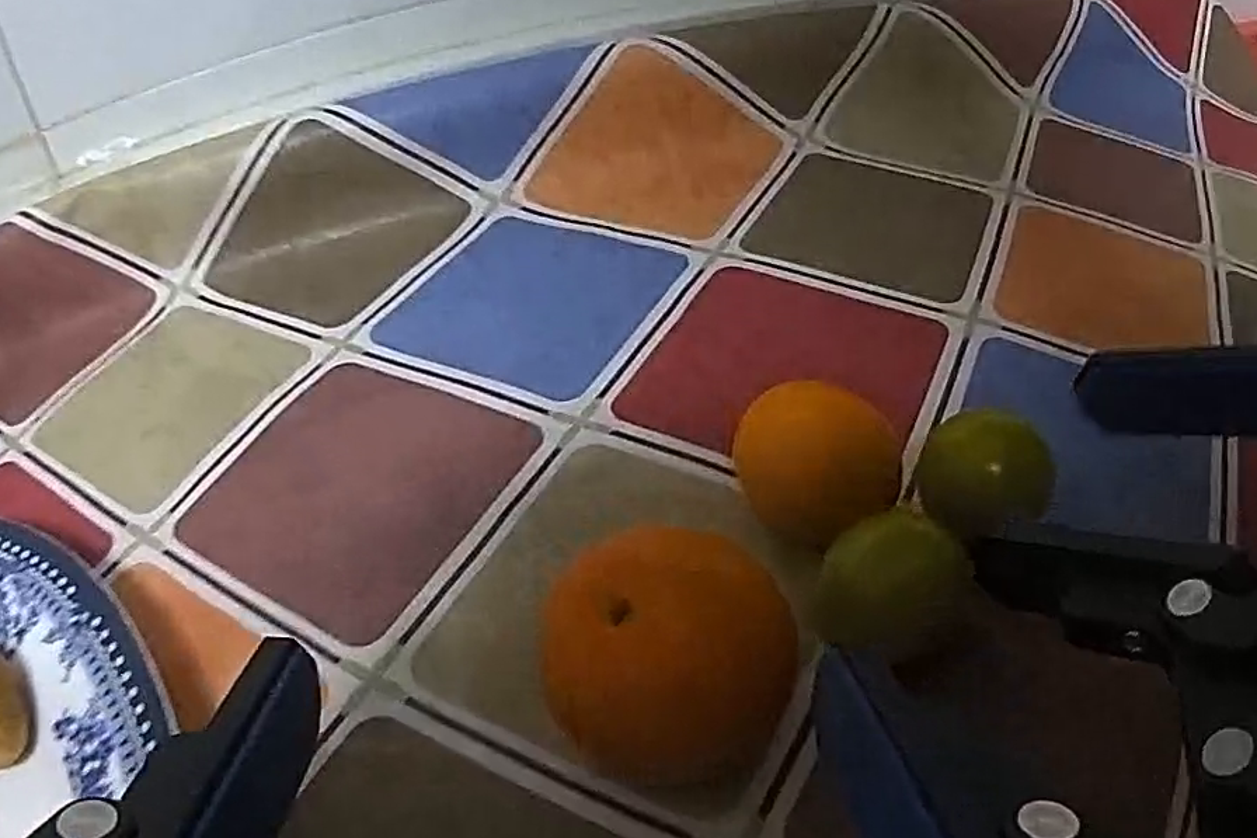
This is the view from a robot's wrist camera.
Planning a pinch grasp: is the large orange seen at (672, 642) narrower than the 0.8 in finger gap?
no
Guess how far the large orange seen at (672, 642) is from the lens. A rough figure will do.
about 5 in
